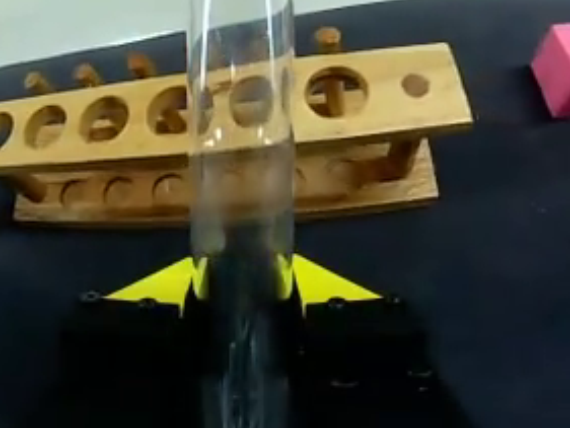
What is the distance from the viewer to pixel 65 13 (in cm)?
142.3

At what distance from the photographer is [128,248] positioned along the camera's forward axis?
22.1 cm

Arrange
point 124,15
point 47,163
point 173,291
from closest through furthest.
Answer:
point 173,291
point 47,163
point 124,15

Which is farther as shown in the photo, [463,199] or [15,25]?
[15,25]

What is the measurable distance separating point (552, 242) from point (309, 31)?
0.635 ft

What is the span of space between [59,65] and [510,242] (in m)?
0.314

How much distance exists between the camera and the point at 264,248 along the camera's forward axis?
9.7 cm

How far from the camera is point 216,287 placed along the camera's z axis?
0.097m

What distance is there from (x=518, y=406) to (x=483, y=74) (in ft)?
0.620

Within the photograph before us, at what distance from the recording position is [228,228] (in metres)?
0.096

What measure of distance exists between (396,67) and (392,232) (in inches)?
3.56

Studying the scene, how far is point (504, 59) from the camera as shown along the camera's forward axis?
0.232m

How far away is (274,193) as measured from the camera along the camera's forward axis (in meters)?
0.096

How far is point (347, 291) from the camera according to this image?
0.321ft

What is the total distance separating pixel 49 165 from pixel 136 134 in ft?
0.133

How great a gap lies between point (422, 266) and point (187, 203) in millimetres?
121

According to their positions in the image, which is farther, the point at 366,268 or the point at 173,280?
the point at 366,268

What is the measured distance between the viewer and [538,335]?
0.594 feet

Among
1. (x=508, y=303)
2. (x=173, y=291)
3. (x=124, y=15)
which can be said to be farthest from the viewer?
(x=124, y=15)

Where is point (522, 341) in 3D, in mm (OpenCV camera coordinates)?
(114, 69, 182)

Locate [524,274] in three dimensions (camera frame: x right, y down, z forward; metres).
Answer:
(0.119, 0.037, 0.192)

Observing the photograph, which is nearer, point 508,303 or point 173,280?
point 173,280

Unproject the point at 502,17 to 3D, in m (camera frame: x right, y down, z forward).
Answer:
(0.151, -0.123, 0.242)
